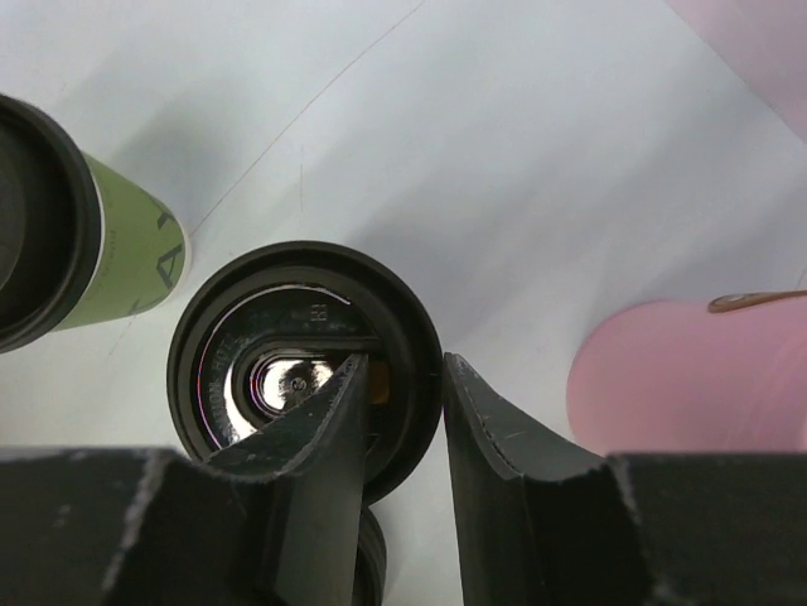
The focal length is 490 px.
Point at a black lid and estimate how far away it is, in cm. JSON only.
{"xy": [48, 198], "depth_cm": 15.4}
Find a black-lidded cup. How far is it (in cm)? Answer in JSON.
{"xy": [93, 251], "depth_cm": 16.6}
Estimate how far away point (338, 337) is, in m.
0.148
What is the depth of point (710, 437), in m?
0.142
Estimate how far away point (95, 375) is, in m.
0.268
